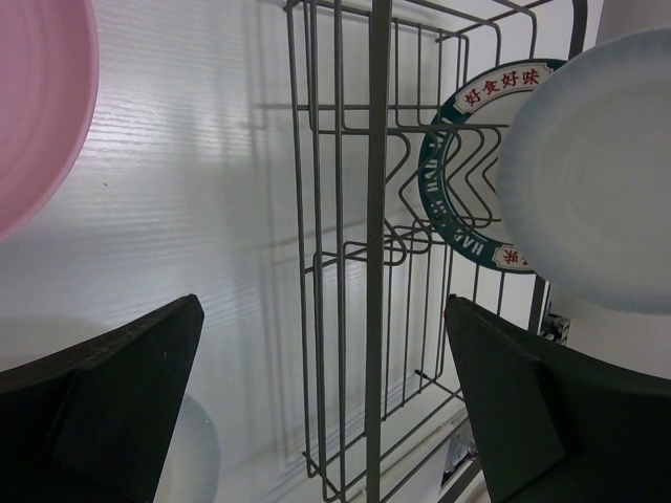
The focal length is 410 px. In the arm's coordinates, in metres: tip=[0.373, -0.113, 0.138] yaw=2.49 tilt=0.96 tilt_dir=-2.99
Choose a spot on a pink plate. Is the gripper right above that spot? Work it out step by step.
Pink plate: pixel (42, 94)
Going straight down, the gripper lands at: (168, 247)
Gap right in the picture ≈ -0.052 m
Gap up in the picture ≈ 0.078 m
Picture right, in the arm's axes = (cos(yaw), sin(yaw)) = (cos(2.49), sin(2.49)) = (-0.795, 0.606)
Picture up, in the arm's axes = (-sin(yaw), cos(yaw)) = (-0.606, -0.795)
Move = gap right × picture right + gap up × picture up = -0.052 × (-0.795, 0.606) + 0.078 × (-0.606, -0.795) = (-0.006, -0.094) m
Target = tip + move = (0.373, -0.113) + (-0.006, -0.094) = (0.367, -0.207) m
Distance to move = √((-0.006)² + (-0.094)²) = 0.094 m
Lined up (within 0.02 m)? 0.094 ≥ 0.02, so no
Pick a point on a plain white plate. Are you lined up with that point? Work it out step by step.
Plain white plate: pixel (598, 178)
Going straight down, the gripper lands at: (168, 247)
Gap right in the picture ≈ 0.232 m
Gap up in the picture ≈ 0.034 m
Picture right, in the arm's axes = (cos(yaw), sin(yaw)) = (cos(2.49), sin(2.49)) = (-0.795, 0.606)
Picture up, in the arm's axes = (-sin(yaw), cos(yaw)) = (-0.606, -0.795)
Move = gap right × picture right + gap up × picture up = 0.232 × (-0.795, 0.606) + 0.034 × (-0.606, -0.795) = (-0.205, 0.114) m
Target = tip + move = (0.373, -0.113) + (-0.205, 0.114) = (0.168, 0.001) m
Distance to move = √((-0.205)² + 0.114²) = 0.235 m
Lined up (within 0.02 m)? 0.235 ≥ 0.02, so no
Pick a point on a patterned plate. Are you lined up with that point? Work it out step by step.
Patterned plate: pixel (461, 178)
Going straight down, the gripper lands at: (168, 247)
Gap right in the picture ≈ 0.252 m
Gap up in the picture ≈ 0.029 m
Picture right, in the arm's axes = (cos(yaw), sin(yaw)) = (cos(2.49), sin(2.49)) = (-0.795, 0.606)
Picture up, in the arm's axes = (-sin(yaw), cos(yaw)) = (-0.606, -0.795)
Move = gap right × picture right + gap up × picture up = 0.252 × (-0.795, 0.606) + 0.029 × (-0.606, -0.795) = (-0.218, 0.130) m
Target = tip + move = (0.373, -0.113) + (-0.218, 0.130) = (0.155, 0.017) m
Distance to move = √((-0.218)² + 0.130²) = 0.254 m
Lined up (within 0.02 m)? 0.254 ≥ 0.02, so no
